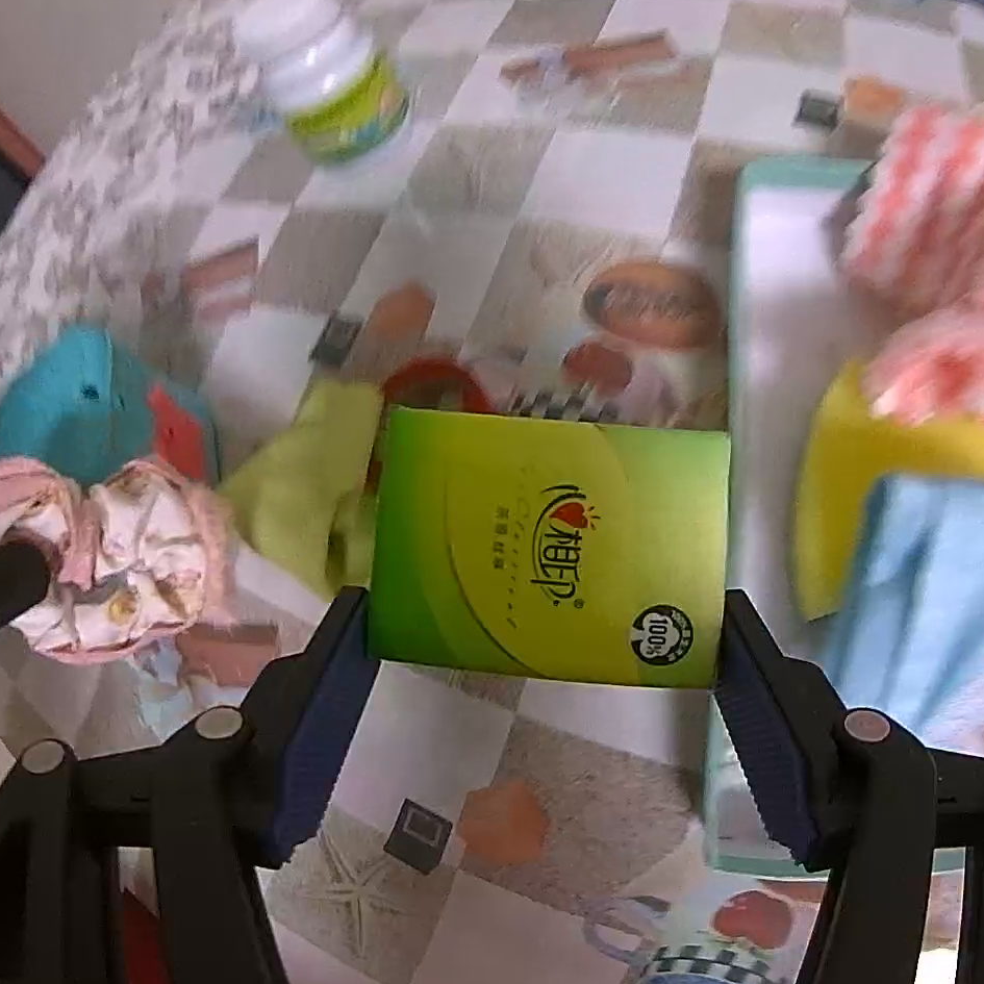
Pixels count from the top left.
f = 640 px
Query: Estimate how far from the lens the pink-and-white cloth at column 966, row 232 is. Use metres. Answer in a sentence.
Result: Relative to the camera, the pink-and-white cloth at column 966, row 232 sits at a depth of 0.165 metres.
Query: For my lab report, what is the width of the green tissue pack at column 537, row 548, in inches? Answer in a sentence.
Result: The width across the green tissue pack at column 537, row 548 works out to 2.4 inches.
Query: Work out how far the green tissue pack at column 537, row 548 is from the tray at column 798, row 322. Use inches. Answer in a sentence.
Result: From the green tissue pack at column 537, row 548 to the tray at column 798, row 322 it is 6.1 inches.
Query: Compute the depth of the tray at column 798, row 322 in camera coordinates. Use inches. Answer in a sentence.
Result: The camera is separated from the tray at column 798, row 322 by 8.5 inches.
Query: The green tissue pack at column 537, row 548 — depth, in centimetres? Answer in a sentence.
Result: The green tissue pack at column 537, row 548 has a depth from the camera of 10.8 centimetres.
